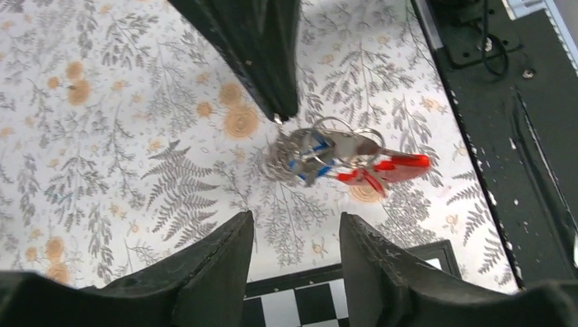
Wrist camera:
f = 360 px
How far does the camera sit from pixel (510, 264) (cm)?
33.0 cm from the camera.

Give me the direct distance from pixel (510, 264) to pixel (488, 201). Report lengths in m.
Estimated: 0.064 m.

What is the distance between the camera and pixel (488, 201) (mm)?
About 348 mm from the camera.

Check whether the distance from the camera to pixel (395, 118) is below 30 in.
yes

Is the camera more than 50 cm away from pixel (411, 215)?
no

